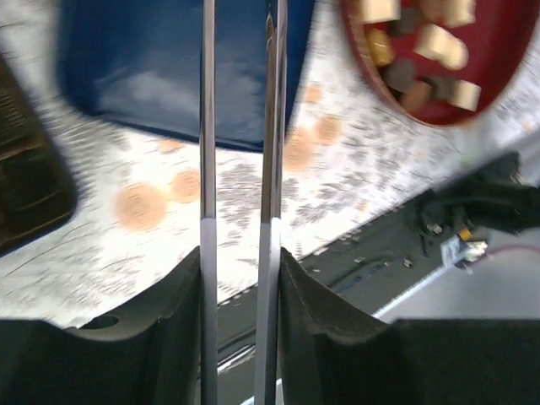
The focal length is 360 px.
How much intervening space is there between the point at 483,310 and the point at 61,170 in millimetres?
623

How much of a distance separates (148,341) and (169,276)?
0.048m

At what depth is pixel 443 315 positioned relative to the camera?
0.527 meters

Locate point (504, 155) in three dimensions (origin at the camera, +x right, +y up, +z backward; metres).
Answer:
(0.317, 0.063, -0.510)

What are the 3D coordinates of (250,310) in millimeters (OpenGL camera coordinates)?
(-20, -106, -352)

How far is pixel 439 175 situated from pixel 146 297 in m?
0.441

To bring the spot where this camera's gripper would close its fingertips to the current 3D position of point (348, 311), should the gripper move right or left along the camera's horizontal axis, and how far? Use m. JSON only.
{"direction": "right", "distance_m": 0.030}

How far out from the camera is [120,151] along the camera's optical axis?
0.259 m

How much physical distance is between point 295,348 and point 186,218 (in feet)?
0.749

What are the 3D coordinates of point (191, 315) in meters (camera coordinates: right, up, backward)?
(-0.022, -0.032, -0.102)

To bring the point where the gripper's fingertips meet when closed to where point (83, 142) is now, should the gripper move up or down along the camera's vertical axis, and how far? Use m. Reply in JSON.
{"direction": "up", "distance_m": 0.063}

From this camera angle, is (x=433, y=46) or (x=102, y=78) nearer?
(x=102, y=78)

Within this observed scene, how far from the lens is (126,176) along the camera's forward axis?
0.265m

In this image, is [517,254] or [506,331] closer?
[506,331]

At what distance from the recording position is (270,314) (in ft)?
0.381

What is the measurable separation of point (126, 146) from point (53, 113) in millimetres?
52

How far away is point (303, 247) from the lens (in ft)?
1.213

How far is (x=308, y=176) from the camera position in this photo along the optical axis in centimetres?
35.3

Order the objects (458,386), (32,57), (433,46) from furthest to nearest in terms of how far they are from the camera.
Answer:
(433,46) → (32,57) → (458,386)

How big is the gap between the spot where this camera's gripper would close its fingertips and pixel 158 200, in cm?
15.5

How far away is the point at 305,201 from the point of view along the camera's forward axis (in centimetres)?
35.8

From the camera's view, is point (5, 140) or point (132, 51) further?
point (132, 51)

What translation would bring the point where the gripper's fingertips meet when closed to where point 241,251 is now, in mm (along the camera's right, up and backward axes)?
(-15, -25, -184)

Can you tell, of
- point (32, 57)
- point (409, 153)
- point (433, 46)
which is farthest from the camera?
point (409, 153)

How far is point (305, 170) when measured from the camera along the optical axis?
350 mm

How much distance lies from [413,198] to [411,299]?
5.36 inches

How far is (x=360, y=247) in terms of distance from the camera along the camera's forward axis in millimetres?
412
